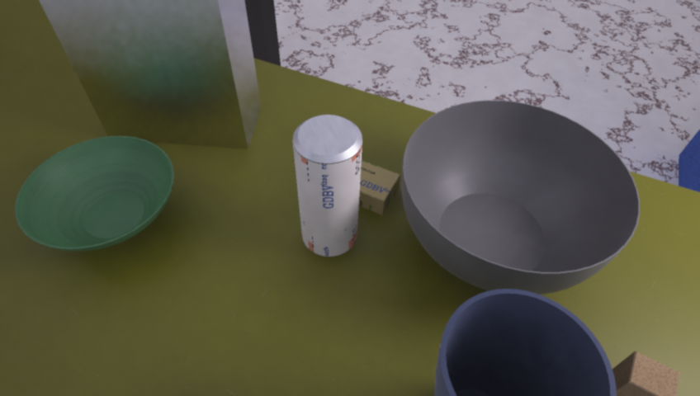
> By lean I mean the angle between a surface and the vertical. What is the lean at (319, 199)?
0°
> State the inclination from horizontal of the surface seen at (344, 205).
90°
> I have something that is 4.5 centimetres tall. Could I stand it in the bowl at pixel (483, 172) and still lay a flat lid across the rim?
yes
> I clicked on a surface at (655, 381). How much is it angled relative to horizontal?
0°
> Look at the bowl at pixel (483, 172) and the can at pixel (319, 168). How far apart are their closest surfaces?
3.6 centimetres
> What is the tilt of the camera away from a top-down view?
40°
